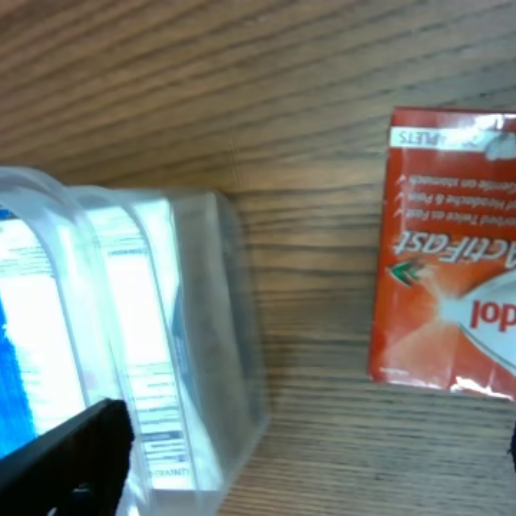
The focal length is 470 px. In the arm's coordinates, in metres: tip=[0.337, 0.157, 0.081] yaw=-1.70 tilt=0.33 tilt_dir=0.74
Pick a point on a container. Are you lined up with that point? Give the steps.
Container: pixel (56, 294)
Where the gripper would land: (363, 326)
Offset right in the image ≈ -0.102 m
Offset up in the image ≈ 0.008 m
Image right, in the arm's axes = (cos(yaw), sin(yaw)) = (cos(-1.70), sin(-1.70)) = (-0.129, -0.992)
Image up, in the arm's axes = (-sin(yaw), cos(yaw)) = (0.992, -0.129)
Move = offset right · image right + offset up · image up = -0.102 · (-0.129, -0.992) + 0.008 · (0.992, -0.129) = (0.021, 0.100) m
Goal = tip + move = (0.337, 0.157) + (0.021, 0.100) = (0.358, 0.257) m
Distance to move = √(0.021² + 0.100²) = 0.102 m
Lined up (within 0.02 m)? 0.102 ≥ 0.02, so no
